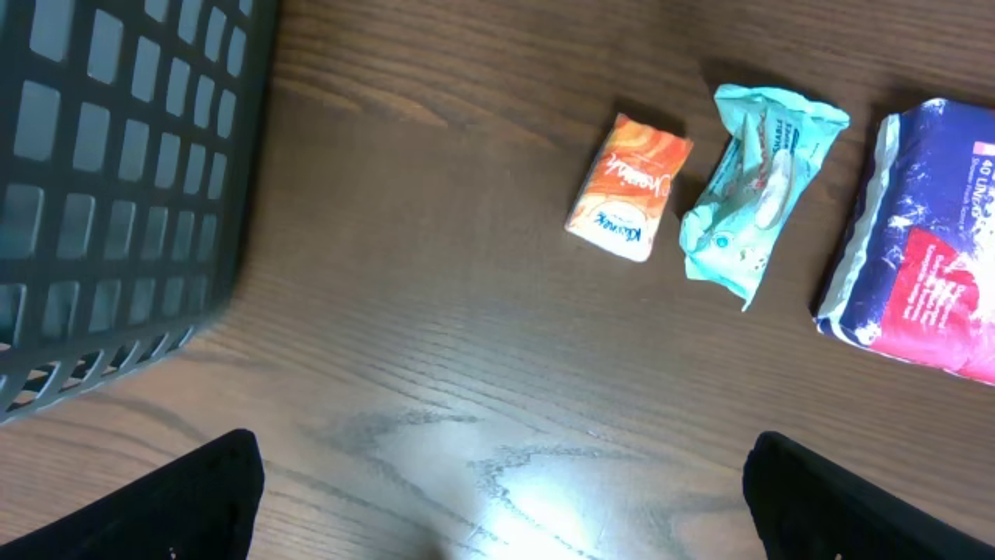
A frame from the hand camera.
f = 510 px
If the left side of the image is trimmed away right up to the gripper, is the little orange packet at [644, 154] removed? no
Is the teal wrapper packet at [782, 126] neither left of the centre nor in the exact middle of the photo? yes
